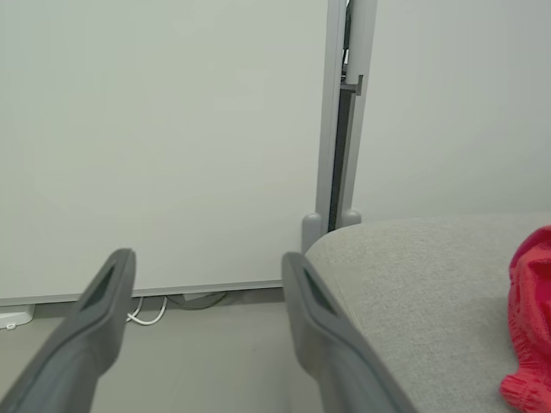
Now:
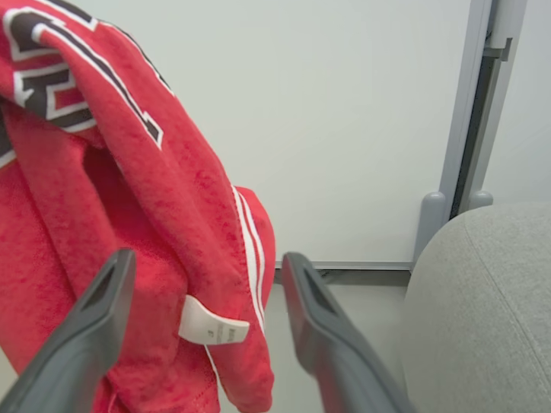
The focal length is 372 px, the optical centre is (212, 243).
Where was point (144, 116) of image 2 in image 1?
moved
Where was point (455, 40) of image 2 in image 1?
[315, 76]
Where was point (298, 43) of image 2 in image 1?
[175, 76]
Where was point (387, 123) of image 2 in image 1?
[264, 151]
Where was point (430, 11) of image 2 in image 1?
[291, 50]
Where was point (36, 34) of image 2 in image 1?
moved
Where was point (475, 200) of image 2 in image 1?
[346, 219]
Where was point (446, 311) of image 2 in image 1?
hidden
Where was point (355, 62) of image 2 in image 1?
[229, 95]
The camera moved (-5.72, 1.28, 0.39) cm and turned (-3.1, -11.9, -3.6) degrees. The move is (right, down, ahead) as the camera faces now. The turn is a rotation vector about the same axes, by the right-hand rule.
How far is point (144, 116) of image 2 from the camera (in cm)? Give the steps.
Match in image 1: it moved, so can't triangulate
Depth ≈ 12.5 cm
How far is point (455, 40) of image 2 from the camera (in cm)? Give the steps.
Match in image 1: (315, 76)
Lens distortion: too large to triangulate
Depth ≈ 55.9 cm
